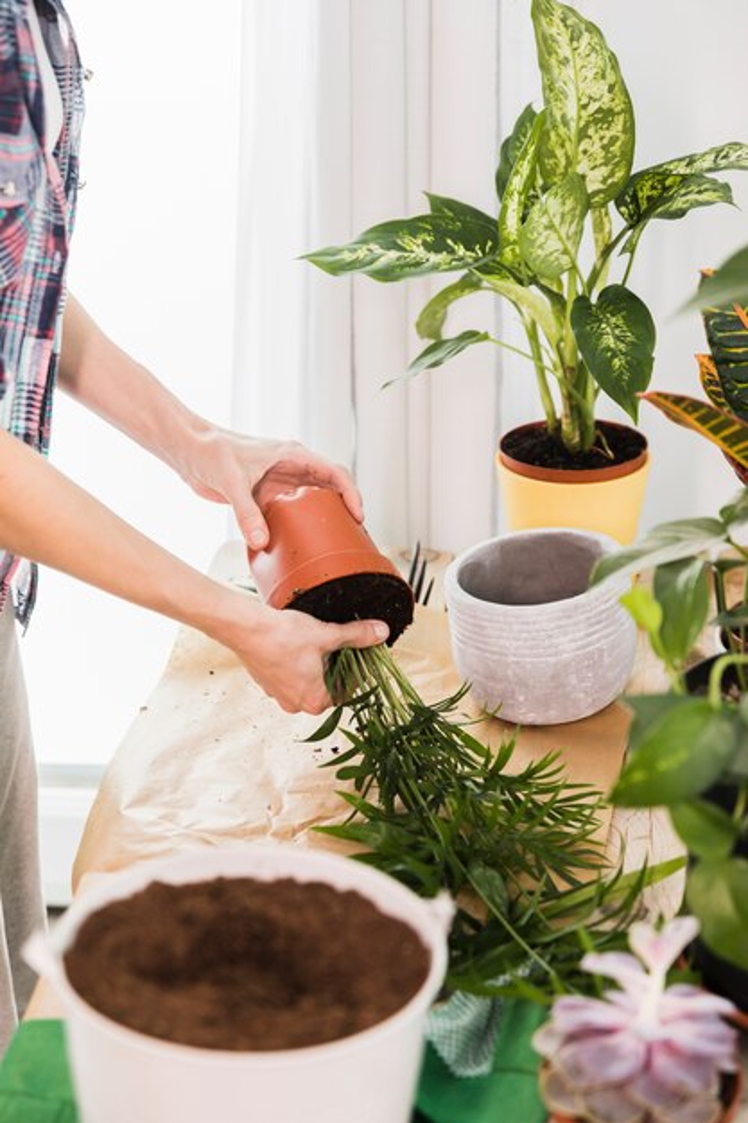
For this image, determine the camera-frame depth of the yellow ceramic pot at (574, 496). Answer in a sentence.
From where the picture was taken, the yellow ceramic pot at (574, 496) is about 2.03 m away.
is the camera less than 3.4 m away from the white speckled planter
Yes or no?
Yes.
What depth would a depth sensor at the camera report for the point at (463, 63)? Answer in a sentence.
Relative to the camera, the point at (463, 63) sits at a depth of 2.21 m.
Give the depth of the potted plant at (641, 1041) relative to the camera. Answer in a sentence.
The potted plant at (641, 1041) lies at roughly 1.29 m from the camera.
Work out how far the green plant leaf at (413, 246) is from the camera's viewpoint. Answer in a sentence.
The green plant leaf at (413, 246) is at a depth of 2.03 m.
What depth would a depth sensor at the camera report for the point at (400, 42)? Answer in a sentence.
Along the camera's viewing axis, the point at (400, 42) is 2.21 m out.
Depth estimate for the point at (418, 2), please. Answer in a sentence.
From the viewpoint of this photo, the point at (418, 2) is 2.20 m away.
